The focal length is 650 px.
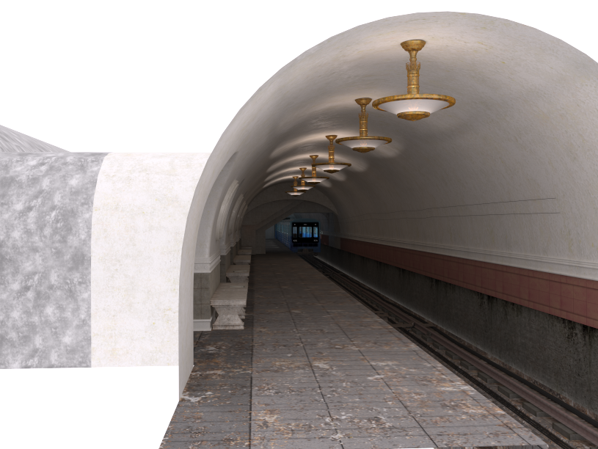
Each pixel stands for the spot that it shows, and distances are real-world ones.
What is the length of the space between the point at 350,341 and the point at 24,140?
745 centimetres

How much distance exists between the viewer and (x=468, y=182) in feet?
44.3

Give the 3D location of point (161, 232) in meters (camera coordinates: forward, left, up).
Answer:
(8.27, 1.75, -0.10)

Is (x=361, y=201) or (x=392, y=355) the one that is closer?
(x=392, y=355)

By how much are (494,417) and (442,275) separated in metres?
11.0

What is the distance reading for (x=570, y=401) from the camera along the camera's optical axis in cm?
1009

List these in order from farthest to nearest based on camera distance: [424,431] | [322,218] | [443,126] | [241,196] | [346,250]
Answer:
[322,218]
[346,250]
[241,196]
[443,126]
[424,431]

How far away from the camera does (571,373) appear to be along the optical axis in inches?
401

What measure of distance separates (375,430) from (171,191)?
426 cm

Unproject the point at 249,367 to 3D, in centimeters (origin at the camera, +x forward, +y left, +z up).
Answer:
(817, 63, -179)

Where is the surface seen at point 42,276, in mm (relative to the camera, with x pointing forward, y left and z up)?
(8143, 3220, -658)

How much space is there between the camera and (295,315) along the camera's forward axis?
498 inches

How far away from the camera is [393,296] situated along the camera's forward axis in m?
23.2

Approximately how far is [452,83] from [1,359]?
23.7ft

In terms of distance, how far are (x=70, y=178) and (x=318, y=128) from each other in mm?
7373

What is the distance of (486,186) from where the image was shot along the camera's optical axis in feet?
41.5

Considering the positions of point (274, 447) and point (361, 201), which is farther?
point (361, 201)

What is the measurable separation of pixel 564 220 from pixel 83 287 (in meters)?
7.07

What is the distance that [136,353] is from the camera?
822 cm

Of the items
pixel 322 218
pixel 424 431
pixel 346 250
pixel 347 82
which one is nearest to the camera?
pixel 424 431

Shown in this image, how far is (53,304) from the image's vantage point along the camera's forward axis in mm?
8145

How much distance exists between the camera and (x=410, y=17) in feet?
22.8

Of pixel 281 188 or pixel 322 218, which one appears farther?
pixel 322 218
